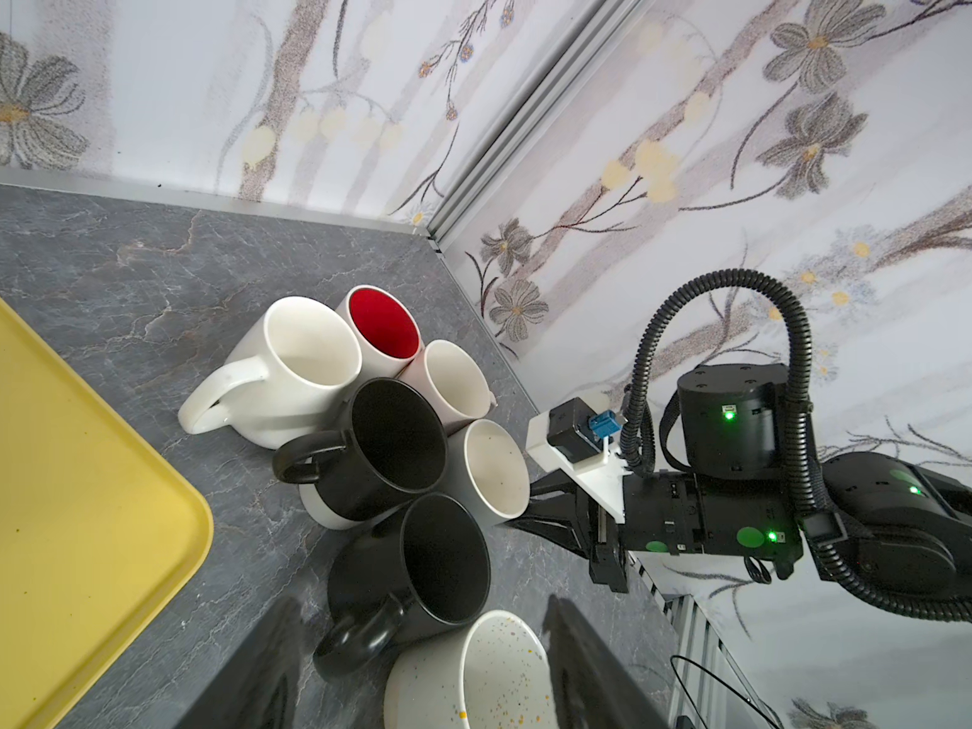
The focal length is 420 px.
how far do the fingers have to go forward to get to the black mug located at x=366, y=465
158 millimeters.

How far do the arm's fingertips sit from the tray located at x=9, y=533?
258 millimeters.

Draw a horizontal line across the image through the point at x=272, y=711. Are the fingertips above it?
Yes.

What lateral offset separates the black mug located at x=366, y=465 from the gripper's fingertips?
37 millimeters left.

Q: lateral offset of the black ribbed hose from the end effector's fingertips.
232 millimeters right.

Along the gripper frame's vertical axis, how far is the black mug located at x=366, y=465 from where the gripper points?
84 millimeters down.

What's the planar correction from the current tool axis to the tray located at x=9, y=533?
221 millimeters left / 83 millimeters down.

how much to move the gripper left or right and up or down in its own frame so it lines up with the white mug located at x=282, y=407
102 millimeters left / 69 millimeters down.

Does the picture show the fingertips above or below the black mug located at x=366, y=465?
Below.

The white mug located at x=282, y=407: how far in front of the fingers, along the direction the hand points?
201 millimeters.

